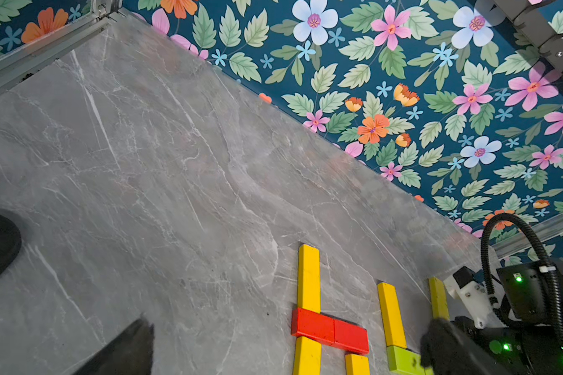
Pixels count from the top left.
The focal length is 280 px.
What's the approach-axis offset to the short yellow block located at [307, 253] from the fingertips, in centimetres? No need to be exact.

26

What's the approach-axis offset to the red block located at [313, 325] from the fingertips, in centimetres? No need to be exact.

18

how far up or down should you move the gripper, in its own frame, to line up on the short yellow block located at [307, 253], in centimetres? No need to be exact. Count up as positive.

-20

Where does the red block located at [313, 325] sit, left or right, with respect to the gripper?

right

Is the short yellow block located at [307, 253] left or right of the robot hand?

right

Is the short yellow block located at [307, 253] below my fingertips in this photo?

no

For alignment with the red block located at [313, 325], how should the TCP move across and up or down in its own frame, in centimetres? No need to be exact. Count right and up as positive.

[2, -24]

